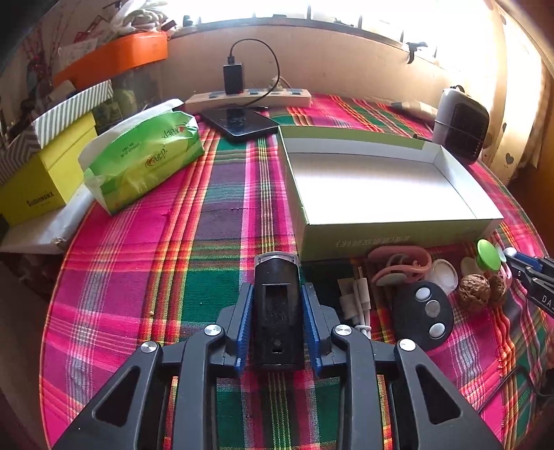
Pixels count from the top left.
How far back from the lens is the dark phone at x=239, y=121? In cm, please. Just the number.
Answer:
28.1
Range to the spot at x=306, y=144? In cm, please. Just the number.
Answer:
22.4
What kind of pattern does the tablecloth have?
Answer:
It has a multicolored plaid pattern.
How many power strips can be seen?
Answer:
There is one power strip.
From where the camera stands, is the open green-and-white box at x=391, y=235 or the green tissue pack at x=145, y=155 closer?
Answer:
open green-and-white box
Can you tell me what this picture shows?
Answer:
A black robotic gripper is reaching over a table with a brightly colored cloth, where a dark block-like object stands between its fingers near an open box and assorted small items.
